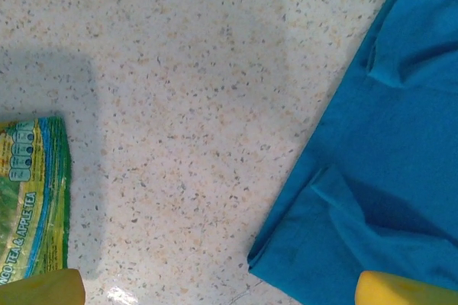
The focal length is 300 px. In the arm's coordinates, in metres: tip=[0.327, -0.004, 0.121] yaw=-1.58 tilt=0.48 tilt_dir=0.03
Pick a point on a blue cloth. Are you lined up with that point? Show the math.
Blue cloth: pixel (367, 201)
Spot straight below the gripper: (221, 229)
Gap right in the picture: about 0.097 m
Gap up in the picture: about 0.020 m
Picture right, in the arm's axes = (cos(yaw), sin(yaw)) = (cos(-1.58), sin(-1.58)) = (-0.009, -1.000)
Picture up, in the arm's axes = (-sin(yaw), cos(yaw)) = (1.000, -0.009)
Move = gap right * picture right + gap up * picture up = 0.097 * (-0.009, -1.000) + 0.020 * (1.000, -0.009) = (0.019, -0.097) m
New position = tip + move = (0.327, -0.004) + (0.019, -0.097) = (0.346, -0.101) m
Distance to move = sqrt(0.019^2 + (-0.097)^2) = 0.099 m
Lined up (within 0.02 m)? 0.099 >= 0.02, so no
